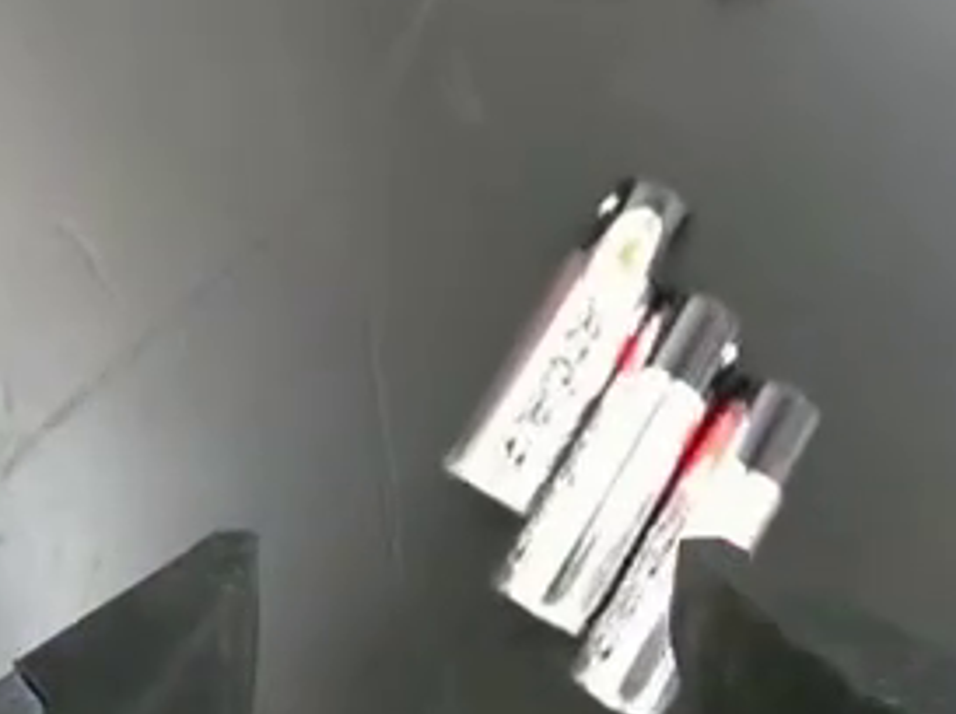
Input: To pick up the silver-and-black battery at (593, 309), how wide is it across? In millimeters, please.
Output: Best guess: 15 millimeters.
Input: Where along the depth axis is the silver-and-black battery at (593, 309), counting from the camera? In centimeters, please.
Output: About 17.9 centimeters.
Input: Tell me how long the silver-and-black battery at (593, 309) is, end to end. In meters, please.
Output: It's 0.057 meters long.
